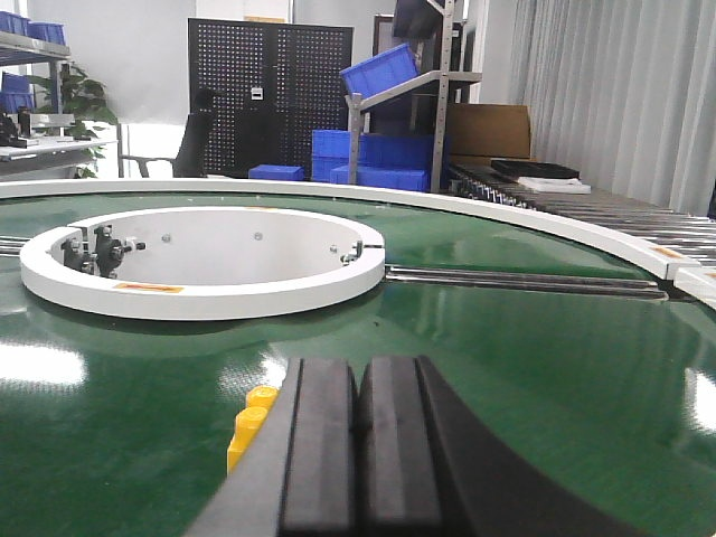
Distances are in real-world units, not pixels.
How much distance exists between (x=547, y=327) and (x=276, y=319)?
34.7 cm

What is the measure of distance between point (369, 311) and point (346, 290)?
47 mm

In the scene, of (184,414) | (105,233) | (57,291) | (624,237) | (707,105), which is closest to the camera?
(184,414)

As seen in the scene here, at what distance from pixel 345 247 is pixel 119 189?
0.857 m

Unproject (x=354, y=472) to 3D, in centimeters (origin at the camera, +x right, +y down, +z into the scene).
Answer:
(0.0, 3.3, 8.4)

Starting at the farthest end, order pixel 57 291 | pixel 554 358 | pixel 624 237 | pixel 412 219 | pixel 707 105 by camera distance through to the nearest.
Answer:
pixel 707 105
pixel 412 219
pixel 624 237
pixel 57 291
pixel 554 358

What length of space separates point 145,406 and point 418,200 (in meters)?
1.259

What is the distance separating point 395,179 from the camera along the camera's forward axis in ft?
8.610

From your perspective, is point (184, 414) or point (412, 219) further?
point (412, 219)

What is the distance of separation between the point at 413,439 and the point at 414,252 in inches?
39.70

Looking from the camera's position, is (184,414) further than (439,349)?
No

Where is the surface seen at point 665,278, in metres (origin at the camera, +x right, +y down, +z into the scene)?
(0.519, 0.044, 0.937)

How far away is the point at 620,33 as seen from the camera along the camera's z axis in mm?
2723

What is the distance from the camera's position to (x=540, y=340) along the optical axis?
2.217 ft

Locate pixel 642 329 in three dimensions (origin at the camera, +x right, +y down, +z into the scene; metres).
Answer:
(0.375, 0.101, 0.728)

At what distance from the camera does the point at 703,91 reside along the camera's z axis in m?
2.116

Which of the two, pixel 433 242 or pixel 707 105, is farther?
pixel 707 105

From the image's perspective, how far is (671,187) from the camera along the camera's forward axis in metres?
2.319

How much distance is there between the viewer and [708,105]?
2.123 metres

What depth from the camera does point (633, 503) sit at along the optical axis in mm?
396

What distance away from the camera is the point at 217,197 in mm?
1667

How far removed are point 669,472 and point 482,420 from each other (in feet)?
0.475

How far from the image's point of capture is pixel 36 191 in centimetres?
147.1
